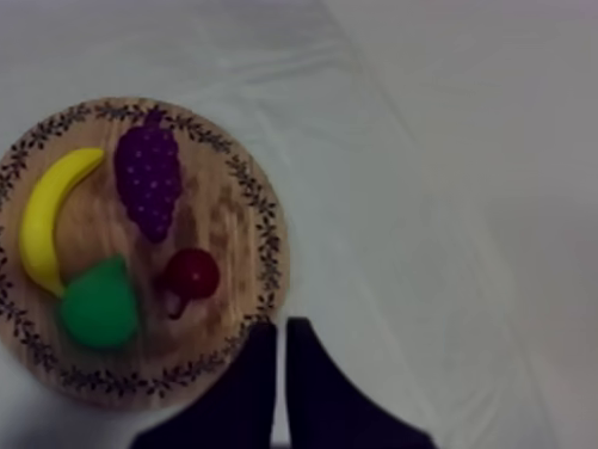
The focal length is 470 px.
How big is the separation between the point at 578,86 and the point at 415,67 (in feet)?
0.723

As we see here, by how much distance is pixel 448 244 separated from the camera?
57.7 cm

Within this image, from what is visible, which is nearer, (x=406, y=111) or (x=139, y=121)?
(x=139, y=121)

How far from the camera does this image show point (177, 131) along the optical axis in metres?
0.461

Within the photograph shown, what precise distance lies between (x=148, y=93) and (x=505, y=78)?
415 millimetres

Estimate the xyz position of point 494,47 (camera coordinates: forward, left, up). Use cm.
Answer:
(50.1, -23.9, 21.7)

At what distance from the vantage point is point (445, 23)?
1.753ft

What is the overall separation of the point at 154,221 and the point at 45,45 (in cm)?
24.5

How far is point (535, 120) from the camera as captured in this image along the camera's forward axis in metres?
0.493

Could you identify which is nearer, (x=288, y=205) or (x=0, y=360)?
(x=0, y=360)

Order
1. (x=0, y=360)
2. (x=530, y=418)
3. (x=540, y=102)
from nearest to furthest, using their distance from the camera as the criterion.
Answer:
(x=0, y=360) < (x=540, y=102) < (x=530, y=418)

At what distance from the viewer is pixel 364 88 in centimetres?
59.7

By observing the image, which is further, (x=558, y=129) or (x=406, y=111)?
(x=406, y=111)

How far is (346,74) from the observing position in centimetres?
59.3

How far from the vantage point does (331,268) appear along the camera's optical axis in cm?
49.3

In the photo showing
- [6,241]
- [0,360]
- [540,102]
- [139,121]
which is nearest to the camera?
[0,360]

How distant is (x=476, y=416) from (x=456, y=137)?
359mm

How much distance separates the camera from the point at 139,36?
0.479 metres

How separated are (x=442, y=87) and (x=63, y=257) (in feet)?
1.596

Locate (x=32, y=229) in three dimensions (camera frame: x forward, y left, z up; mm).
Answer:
(342, 222, -4)

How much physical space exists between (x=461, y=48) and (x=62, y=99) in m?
0.470

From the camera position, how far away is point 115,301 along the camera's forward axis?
0.334 meters

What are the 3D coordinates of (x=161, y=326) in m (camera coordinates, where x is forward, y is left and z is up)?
(0.397, 0.123, -0.091)
